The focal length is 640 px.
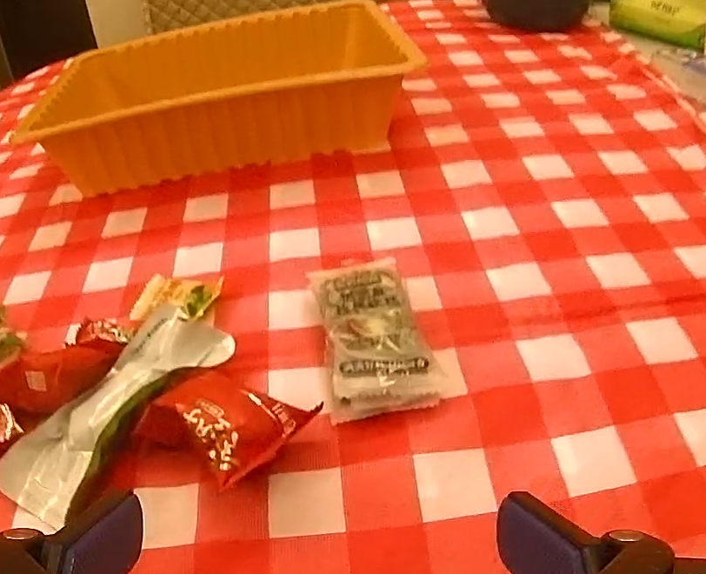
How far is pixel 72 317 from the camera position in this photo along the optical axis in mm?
333

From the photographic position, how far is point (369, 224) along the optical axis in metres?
0.373

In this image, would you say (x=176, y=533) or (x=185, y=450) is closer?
(x=176, y=533)

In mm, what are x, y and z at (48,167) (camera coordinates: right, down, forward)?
(-248, -103, 487)

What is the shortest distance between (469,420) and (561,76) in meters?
0.398

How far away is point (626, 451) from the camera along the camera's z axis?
0.233 metres

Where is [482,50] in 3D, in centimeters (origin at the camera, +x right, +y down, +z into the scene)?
(12.6, -23.1, 59.7)

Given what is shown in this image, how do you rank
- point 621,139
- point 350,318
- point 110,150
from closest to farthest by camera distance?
point 350,318, point 110,150, point 621,139

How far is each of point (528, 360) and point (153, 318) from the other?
0.555 feet

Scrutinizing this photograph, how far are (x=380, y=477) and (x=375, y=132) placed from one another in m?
0.264

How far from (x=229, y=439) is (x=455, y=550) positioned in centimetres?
8.9

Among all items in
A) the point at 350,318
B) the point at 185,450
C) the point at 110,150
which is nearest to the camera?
the point at 185,450

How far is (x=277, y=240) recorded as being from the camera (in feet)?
1.208

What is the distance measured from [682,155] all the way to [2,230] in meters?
0.489

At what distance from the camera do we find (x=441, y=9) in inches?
28.54

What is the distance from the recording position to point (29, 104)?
632 millimetres

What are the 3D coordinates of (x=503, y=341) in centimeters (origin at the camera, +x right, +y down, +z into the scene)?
(6.8, 2.4, 28.7)

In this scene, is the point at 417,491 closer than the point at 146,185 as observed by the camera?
Yes

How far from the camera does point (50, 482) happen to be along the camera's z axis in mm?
228

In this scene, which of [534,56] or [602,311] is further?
[534,56]

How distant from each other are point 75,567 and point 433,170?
1.185 ft

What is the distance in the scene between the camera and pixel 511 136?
444 mm

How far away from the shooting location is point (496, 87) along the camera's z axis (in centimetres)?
51.7
